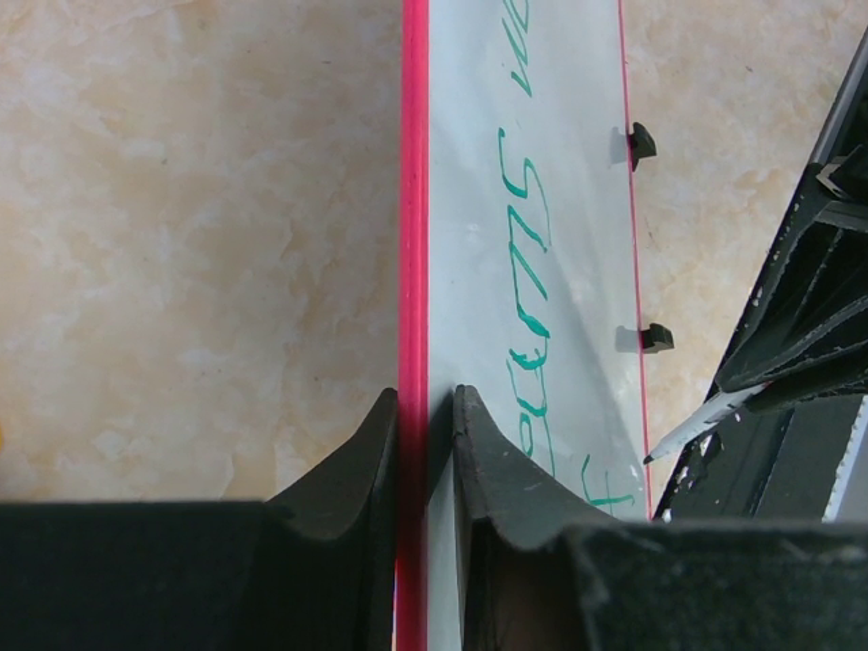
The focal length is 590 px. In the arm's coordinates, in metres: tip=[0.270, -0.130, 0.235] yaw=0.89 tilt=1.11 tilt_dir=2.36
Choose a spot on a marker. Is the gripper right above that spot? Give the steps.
Marker: pixel (724, 403)
Where the gripper would land: (429, 401)
Error right in the image ≈ 0.148 m
Error up in the image ≈ 0.011 m
Image right, in the arm's axes = (cos(yaw), sin(yaw)) = (cos(0.89), sin(0.89)) = (0.629, 0.777)
Image up, in the arm's axes = (-sin(yaw), cos(yaw)) = (-0.777, 0.629)
Move = error right · image right + error up · image up = 0.148 · (0.629, 0.777) + 0.011 · (-0.777, 0.629) = (0.085, 0.122) m
New position = tip + move = (0.270, -0.130) + (0.085, 0.122) = (0.355, -0.008) m
Distance to move = √(0.085² + 0.122²) = 0.149 m
Lined up (within 0.02 m)? 0.149 ≥ 0.02, so no
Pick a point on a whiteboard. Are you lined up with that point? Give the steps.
Whiteboard: pixel (532, 274)
Where the gripper would land: (429, 401)
Error right in the image ≈ 0.047 m
Error up in the image ≈ 0.051 m
Image right, in the arm's axes = (cos(yaw), sin(yaw)) = (cos(0.89), sin(0.89)) = (0.629, 0.777)
Image up, in the arm's axes = (-sin(yaw), cos(yaw)) = (-0.777, 0.629)
Move = error right · image right + error up · image up = 0.047 · (0.629, 0.777) + 0.051 · (-0.777, 0.629) = (-0.010, 0.069) m
New position = tip + move = (0.270, -0.130) + (-0.010, 0.069) = (0.260, -0.061) m
Distance to move = √((-0.010)² + 0.069²) = 0.070 m
Lined up (within 0.02 m)? 0.070 ≥ 0.02, so no
